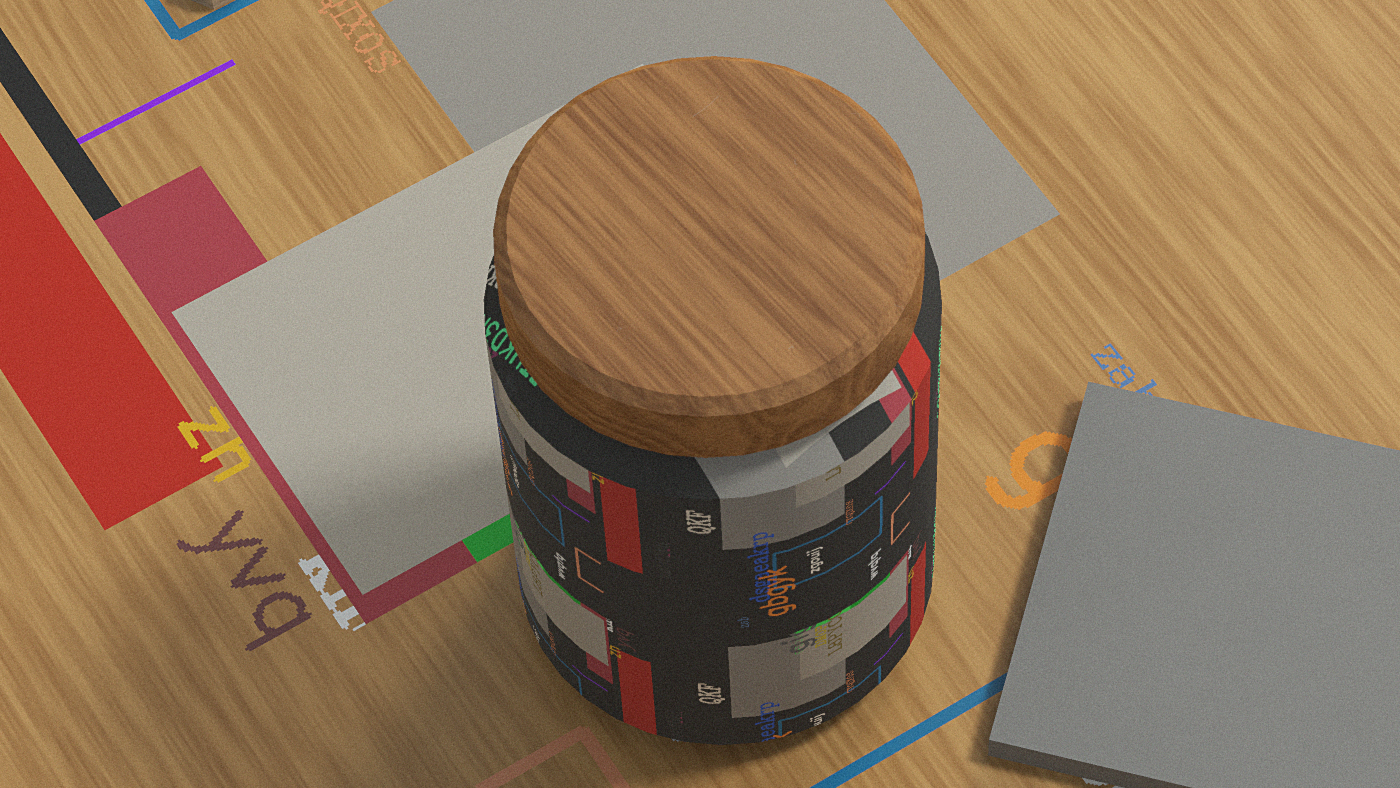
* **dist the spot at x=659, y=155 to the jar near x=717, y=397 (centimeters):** 4.1
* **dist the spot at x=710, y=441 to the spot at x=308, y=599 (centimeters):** 11.8
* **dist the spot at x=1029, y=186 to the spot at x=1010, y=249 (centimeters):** 1.3
